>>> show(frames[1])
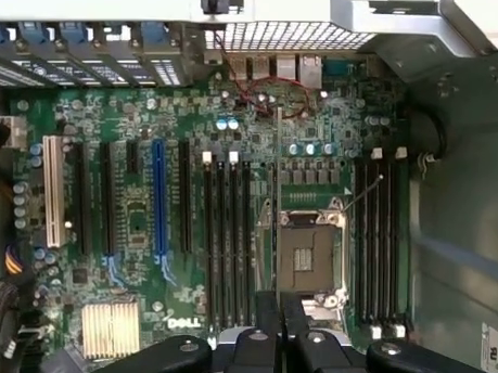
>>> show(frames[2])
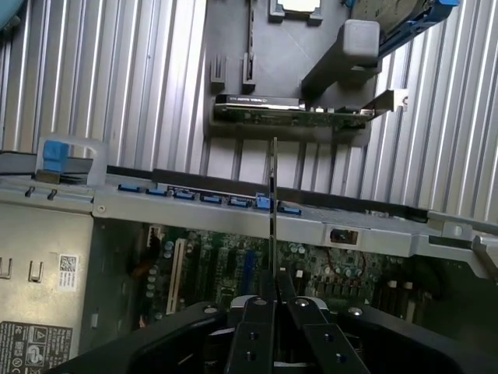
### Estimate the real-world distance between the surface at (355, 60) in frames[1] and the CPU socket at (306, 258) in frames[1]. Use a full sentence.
The real-world distance between the surface at (355, 60) in frames[1] and the CPU socket at (306, 258) in frames[1] is approximately 16.6 cm.

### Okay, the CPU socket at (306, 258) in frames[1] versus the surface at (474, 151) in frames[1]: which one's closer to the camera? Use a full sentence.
From the camera's viewpoint, the closer of the CPU socket at (306, 258) in frames[1] and the surface at (474, 151) in frames[1] is the surface at (474, 151) in frames[1].

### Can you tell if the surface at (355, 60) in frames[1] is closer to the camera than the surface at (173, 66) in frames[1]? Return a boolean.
false

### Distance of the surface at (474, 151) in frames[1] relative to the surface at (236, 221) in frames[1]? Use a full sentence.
Measured in 3D, the distance from the surface at (236, 221) in frames[1] to the surface at (474, 151) in frames[1] is 17.9 cm.

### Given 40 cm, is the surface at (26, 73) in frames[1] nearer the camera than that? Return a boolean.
true

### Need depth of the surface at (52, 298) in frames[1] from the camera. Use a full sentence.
The surface at (52, 298) in frames[1] lies at roughly 34.4 cm from the camera.

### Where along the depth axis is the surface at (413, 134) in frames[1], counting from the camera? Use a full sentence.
Seen from the camera, the surface at (413, 134) in frames[1] lies at a depth of 35.0 cm.

